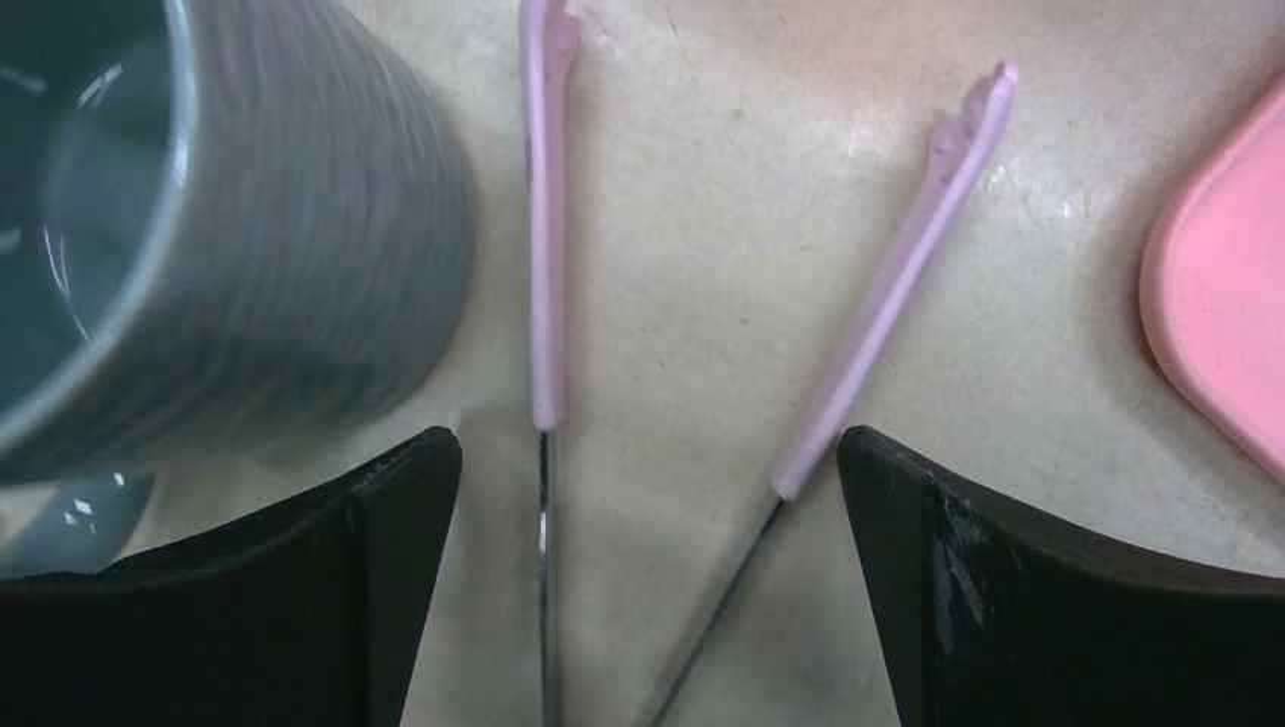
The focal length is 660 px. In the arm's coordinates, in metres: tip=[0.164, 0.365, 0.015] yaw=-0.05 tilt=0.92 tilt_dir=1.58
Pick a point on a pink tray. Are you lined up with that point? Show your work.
Pink tray: at (1211, 287)
Spot straight below the gripper: (649, 439)
Offset right in the picture: about 0.127 m
Offset up in the picture: about 0.034 m
Picture right, in the arm's axes = (cos(yaw), sin(yaw)) = (cos(-0.05), sin(-0.05)) = (0.999, -0.050)
Picture up, in the arm's axes = (-sin(yaw), cos(yaw)) = (0.050, 0.999)
Move = offset right * picture right + offset up * picture up = 0.127 * (0.999, -0.050) + 0.034 * (0.050, 0.999) = (0.129, 0.028) m
Target = tip + move = (0.164, 0.365) + (0.129, 0.028) = (0.293, 0.393) m
Length of the move = sqrt(0.129^2 + 0.028^2) = 0.132 m
Lined up (within 0.02 m)? 0.132 >= 0.02, so no
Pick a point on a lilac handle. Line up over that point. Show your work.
Lilac handle: at (966, 137)
Spot straight below the gripper: (649, 439)
Offset right in the picture: about 0.072 m
Offset up in the picture: about 0.068 m
Picture right, in the arm's axes = (cos(yaw), sin(yaw)) = (cos(-0.05), sin(-0.05)) = (0.999, -0.050)
Picture up, in the arm's axes = (-sin(yaw), cos(yaw)) = (0.050, 0.999)
Move = offset right * picture right + offset up * picture up = 0.072 * (0.999, -0.050) + 0.068 * (0.050, 0.999) = (0.075, 0.064) m
Target = tip + move = (0.164, 0.365) + (0.075, 0.064) = (0.239, 0.429) m
Length of the move = sqrt(0.075^2 + 0.064^2) = 0.099 m
Lined up to begin with (within 0.02 m)? 0.099 >= 0.02, so no
